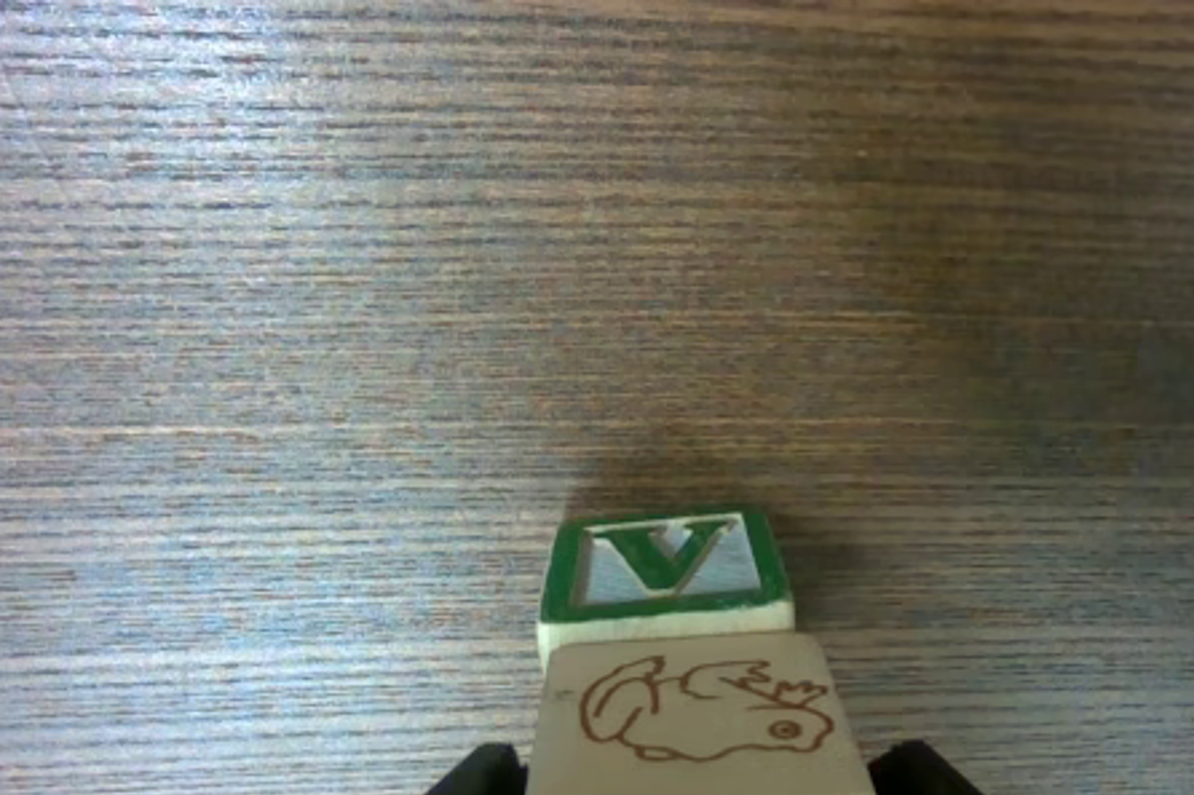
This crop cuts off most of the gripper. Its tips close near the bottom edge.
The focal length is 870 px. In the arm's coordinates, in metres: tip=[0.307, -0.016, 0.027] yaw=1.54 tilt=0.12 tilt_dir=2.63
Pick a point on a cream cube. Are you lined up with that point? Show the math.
Cream cube: pixel (697, 745)
Spot straight below the gripper: (692, 610)
Gap right in the image ≈ 0.000 m
Gap up in the image ≈ 0.011 m (measured parallel to the ground, though from here the point appears below the landing spot)
Image right, in the arm's axes = (cos(yaw), sin(yaw)) = (cos(1.54), sin(1.54)) = (0.031, 1.000)
Image up, in the arm's axes = (-sin(yaw), cos(yaw)) = (-1.000, 0.031)
Move = gap right × image right + gap up × image up = 0.000 × (0.031, 1.000) + 0.011 × (-1.000, 0.031) = (-0.011, 0.000) m
Target = tip + move = (0.307, -0.016) + (-0.011, 0.000) = (0.296, -0.016) m
Distance to move = √((-0.011)² + 0.000²) = 0.011 m
Lined up (within 0.02 m)? 0.011 < 0.02, so yes
